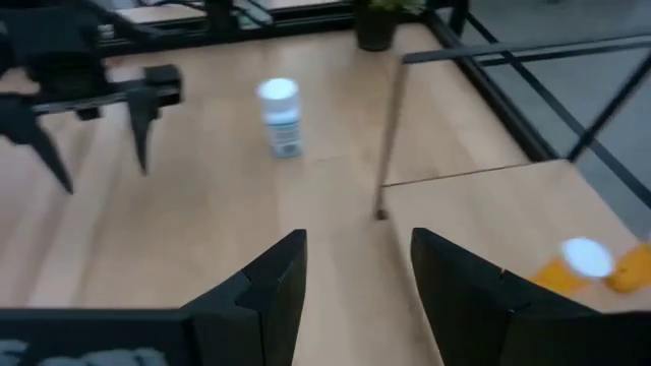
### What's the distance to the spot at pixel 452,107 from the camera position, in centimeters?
~45.6 centimeters.

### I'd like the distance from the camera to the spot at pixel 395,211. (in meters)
~0.296 meters.

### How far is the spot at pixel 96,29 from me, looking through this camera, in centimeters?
~25.9 centimeters.

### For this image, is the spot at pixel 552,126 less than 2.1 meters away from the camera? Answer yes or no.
Yes.

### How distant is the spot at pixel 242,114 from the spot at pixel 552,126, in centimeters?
~171.0 centimeters.

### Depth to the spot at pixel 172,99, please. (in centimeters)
~34.7 centimeters.

